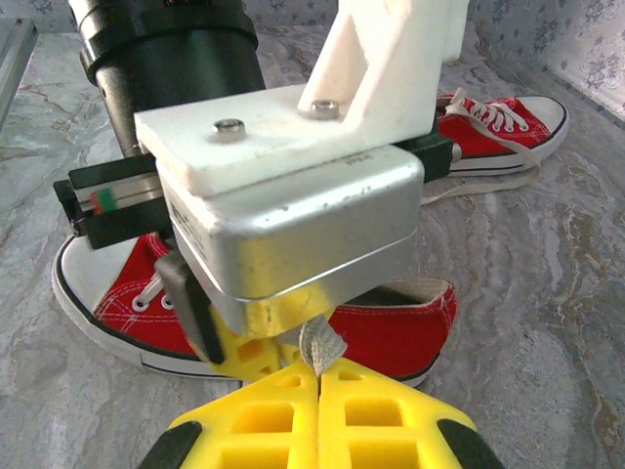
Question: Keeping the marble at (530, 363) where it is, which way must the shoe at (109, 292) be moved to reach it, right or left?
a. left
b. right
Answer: b

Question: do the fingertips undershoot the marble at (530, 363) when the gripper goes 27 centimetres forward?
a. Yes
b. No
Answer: b

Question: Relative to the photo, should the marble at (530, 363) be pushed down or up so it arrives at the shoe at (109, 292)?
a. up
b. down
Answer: a

